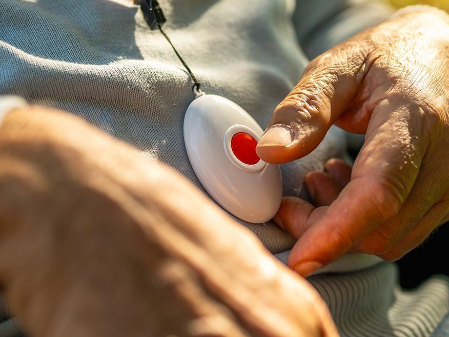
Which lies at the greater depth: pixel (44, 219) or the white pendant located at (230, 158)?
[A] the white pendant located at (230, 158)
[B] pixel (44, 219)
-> [A]
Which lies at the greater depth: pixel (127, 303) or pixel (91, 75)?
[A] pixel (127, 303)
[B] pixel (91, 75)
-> [B]
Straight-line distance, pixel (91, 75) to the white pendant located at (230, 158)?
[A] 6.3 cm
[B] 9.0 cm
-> [A]
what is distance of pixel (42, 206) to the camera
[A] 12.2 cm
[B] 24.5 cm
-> [B]
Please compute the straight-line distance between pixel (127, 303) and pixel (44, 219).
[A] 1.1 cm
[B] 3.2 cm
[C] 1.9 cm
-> [B]
